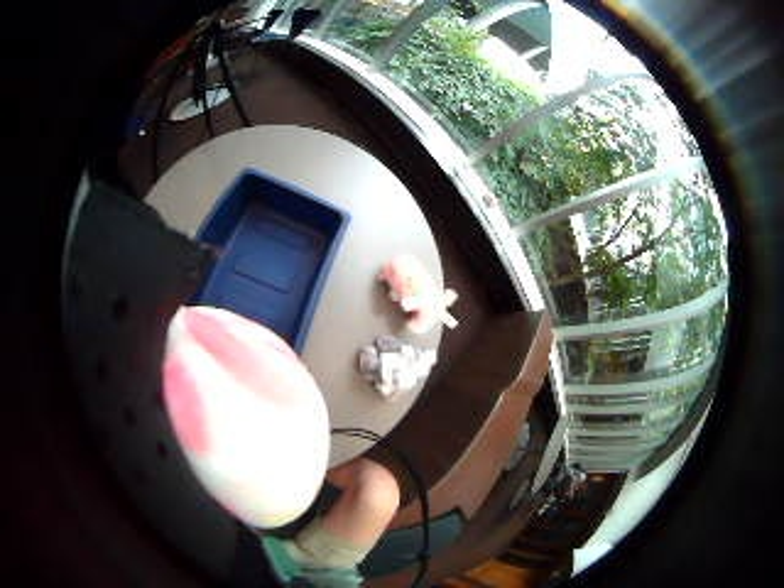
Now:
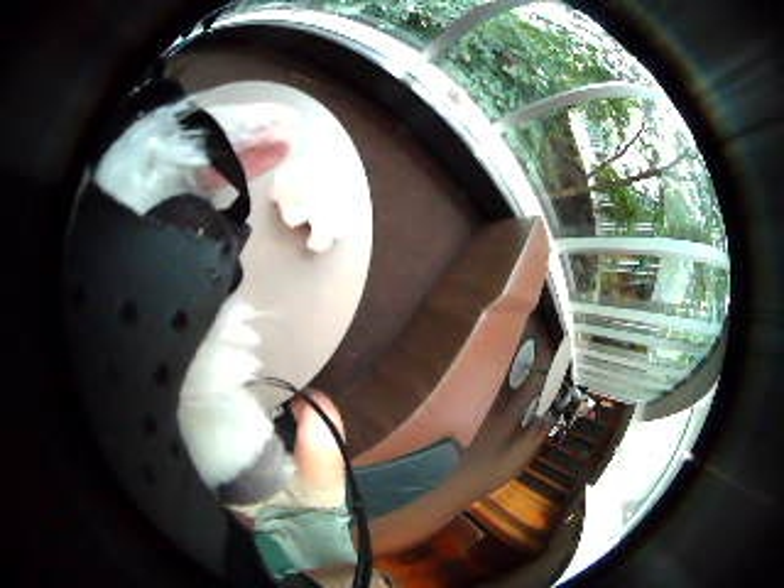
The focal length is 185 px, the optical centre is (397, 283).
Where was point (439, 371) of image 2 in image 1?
[460, 447]
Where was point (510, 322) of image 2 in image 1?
[520, 404]
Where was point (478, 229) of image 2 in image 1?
[491, 320]
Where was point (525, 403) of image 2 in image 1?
[518, 482]
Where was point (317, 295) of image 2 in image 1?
hidden
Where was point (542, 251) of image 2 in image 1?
[547, 340]
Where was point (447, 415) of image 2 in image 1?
[459, 488]
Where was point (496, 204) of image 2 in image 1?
[507, 298]
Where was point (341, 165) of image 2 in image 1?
[427, 264]
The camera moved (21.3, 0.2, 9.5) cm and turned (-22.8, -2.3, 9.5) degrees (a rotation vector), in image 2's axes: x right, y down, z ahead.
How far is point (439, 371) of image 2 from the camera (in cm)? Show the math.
Match in image 1: (460, 447)
Lens distortion: too large to triangulate
Estimated depth ≈ 65.3 cm
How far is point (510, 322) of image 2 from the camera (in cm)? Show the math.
Match in image 1: (520, 404)
Lens distortion: too large to triangulate
Estimated depth ≈ 78.5 cm
